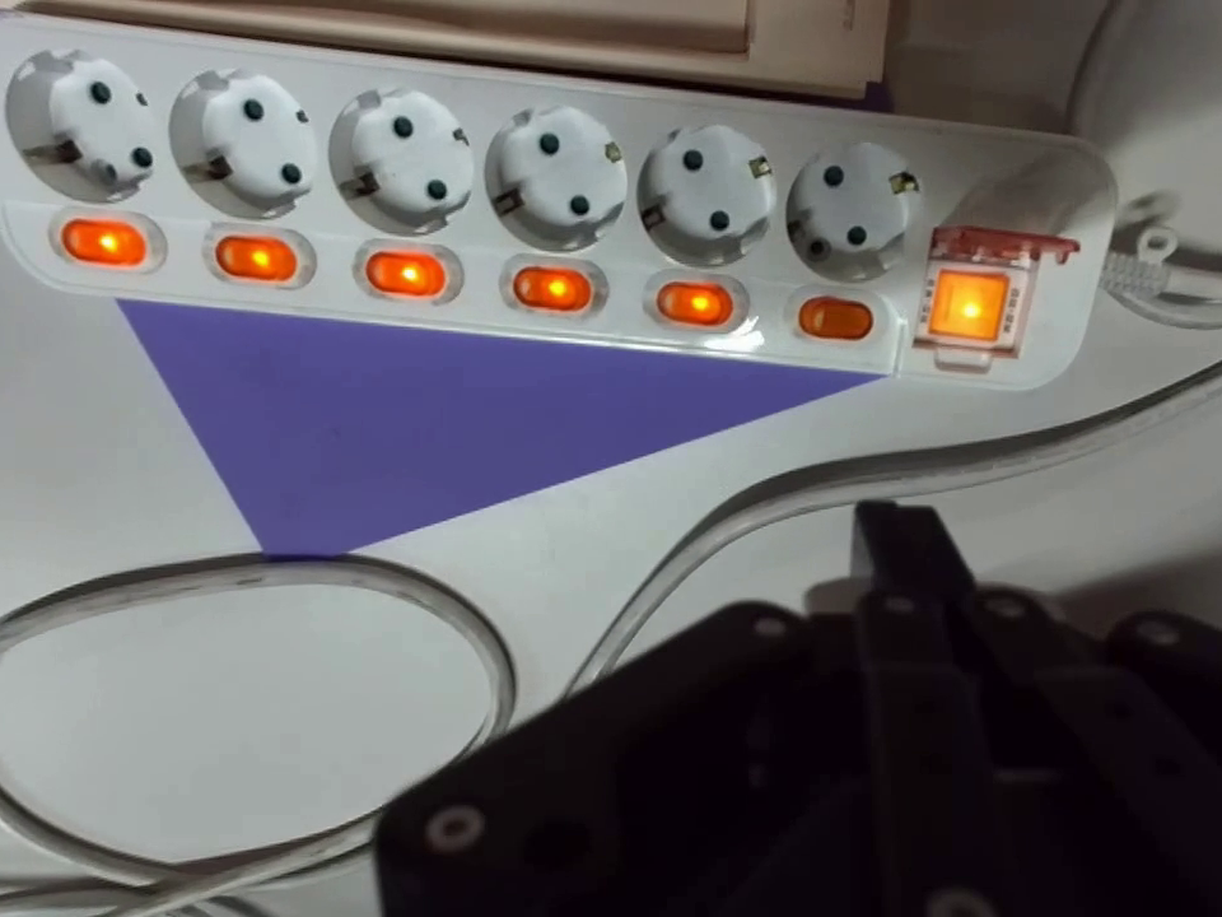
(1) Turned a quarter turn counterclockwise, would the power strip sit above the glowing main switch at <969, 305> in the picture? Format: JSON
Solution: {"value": "no"}
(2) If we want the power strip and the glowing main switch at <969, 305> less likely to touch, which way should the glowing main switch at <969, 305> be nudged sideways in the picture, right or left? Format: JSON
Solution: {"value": "right"}
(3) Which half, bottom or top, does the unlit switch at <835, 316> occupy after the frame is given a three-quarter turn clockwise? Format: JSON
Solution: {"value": "top"}
